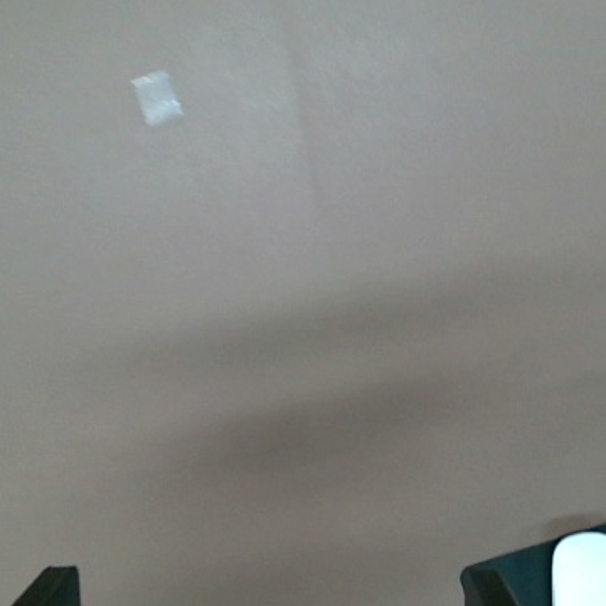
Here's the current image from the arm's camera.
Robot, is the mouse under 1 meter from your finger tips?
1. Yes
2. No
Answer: 1
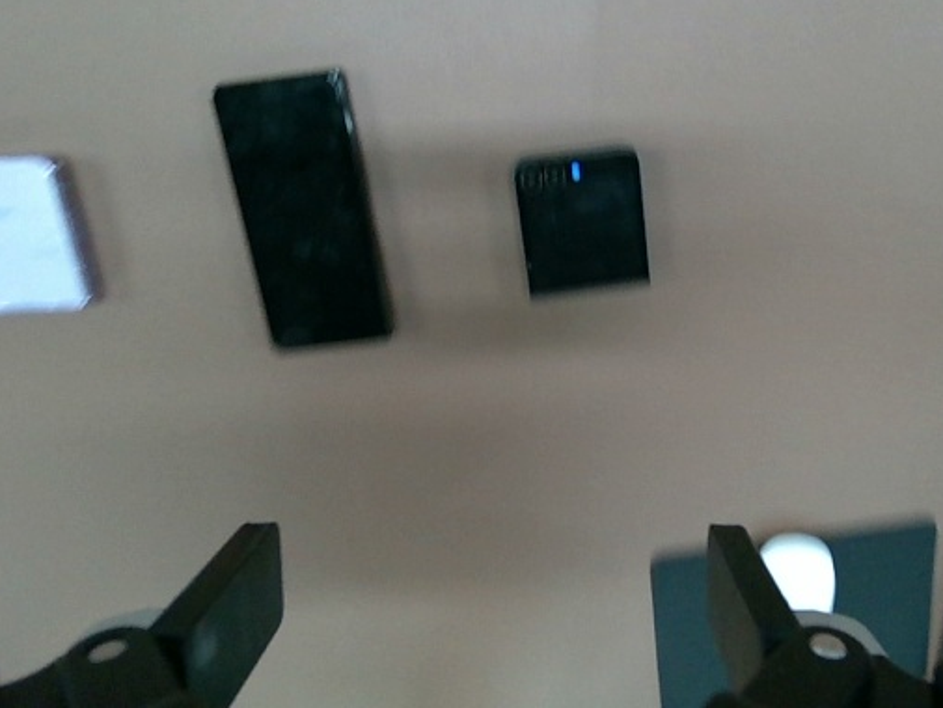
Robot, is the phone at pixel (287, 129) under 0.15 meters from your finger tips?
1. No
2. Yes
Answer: 1
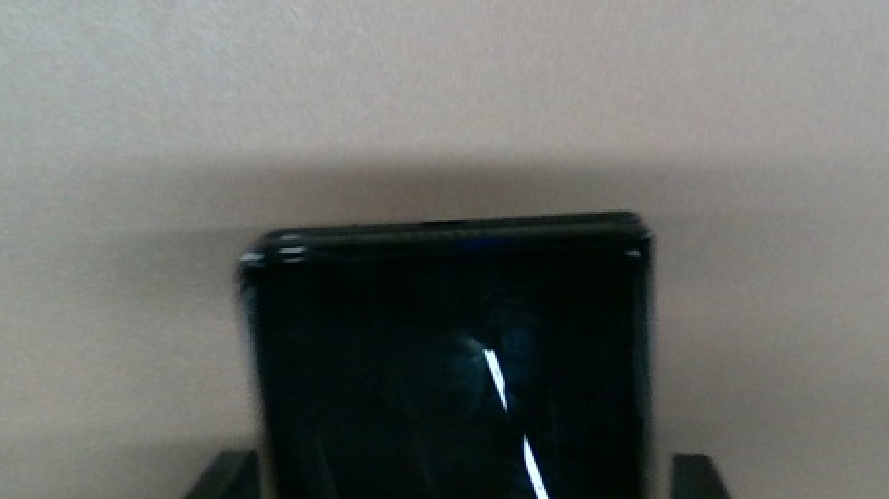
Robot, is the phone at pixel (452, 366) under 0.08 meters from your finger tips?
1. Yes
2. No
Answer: 1
